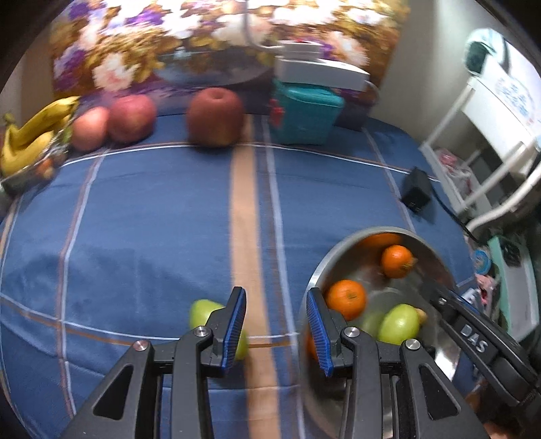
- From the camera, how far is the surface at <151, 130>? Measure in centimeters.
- The camera is 22.8 centimeters from the surface at <151, 130>.
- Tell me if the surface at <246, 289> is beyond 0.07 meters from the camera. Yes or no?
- Yes.
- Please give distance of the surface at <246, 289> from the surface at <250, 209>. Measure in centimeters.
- Close to 7.9 centimeters.
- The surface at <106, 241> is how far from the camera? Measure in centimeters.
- I'd estimate 16.0 centimeters.
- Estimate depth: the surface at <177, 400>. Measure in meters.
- 0.039 meters from the camera.
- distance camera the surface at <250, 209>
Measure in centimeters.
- The surface at <250, 209> sits about 20.4 centimeters away.
